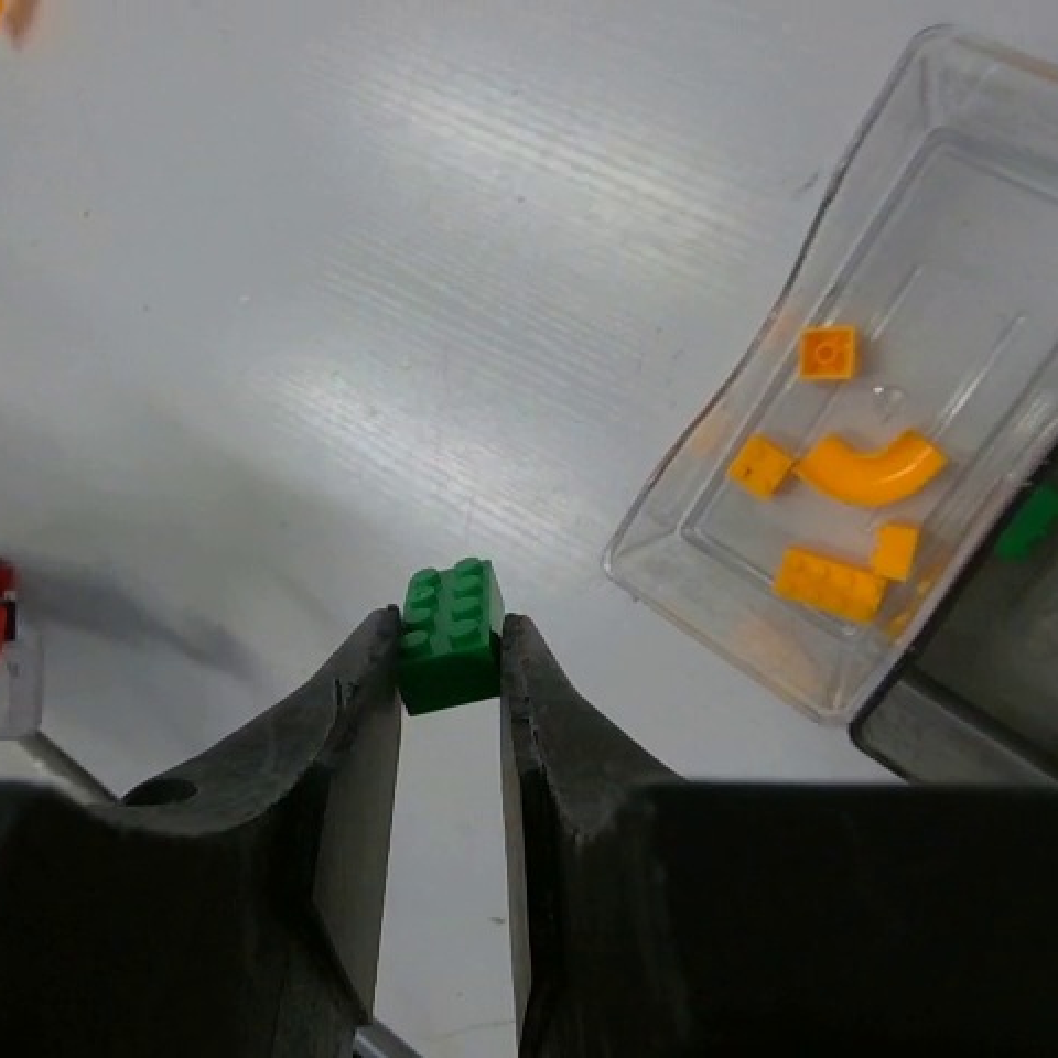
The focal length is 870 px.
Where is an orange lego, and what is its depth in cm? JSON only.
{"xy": [821, 583], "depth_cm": 27.6}
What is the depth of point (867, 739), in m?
0.23
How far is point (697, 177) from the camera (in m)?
0.29
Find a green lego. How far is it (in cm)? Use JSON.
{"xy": [452, 616], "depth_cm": 13.7}
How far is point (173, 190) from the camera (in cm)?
38.9
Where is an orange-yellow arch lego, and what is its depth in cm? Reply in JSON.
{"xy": [865, 479], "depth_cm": 26.7}
